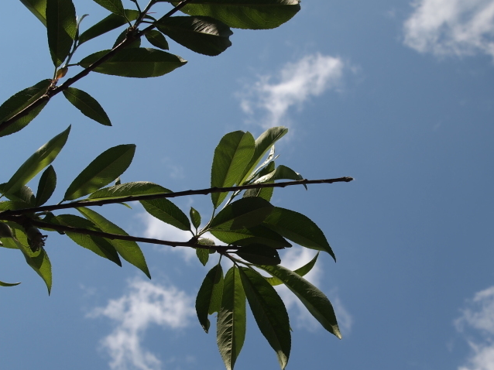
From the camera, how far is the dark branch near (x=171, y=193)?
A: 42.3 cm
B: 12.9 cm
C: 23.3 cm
A
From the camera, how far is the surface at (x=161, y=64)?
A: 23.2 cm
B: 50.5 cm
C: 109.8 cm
B
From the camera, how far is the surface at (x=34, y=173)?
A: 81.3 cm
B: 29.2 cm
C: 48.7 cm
C
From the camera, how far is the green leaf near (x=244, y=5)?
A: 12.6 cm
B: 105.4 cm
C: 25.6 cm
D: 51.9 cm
D
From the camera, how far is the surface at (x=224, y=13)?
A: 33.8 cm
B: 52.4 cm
B
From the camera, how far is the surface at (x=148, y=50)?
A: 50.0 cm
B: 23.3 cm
A
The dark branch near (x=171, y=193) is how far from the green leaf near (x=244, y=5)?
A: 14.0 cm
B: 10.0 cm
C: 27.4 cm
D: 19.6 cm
D
